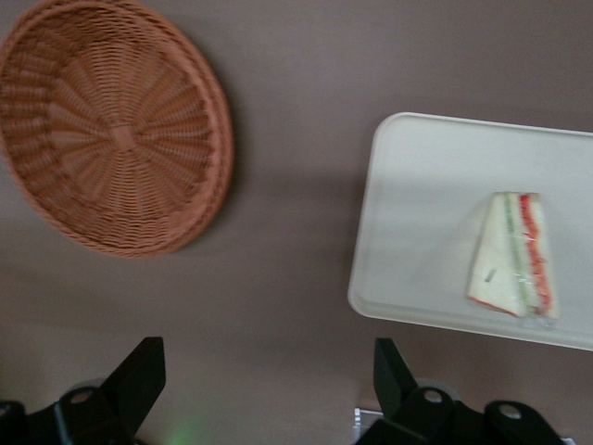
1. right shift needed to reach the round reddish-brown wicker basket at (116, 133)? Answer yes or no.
no
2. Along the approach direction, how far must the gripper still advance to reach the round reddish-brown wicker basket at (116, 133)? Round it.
12 inches
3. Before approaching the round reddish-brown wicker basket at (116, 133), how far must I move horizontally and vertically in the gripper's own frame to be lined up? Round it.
left 8 inches; up 5 inches
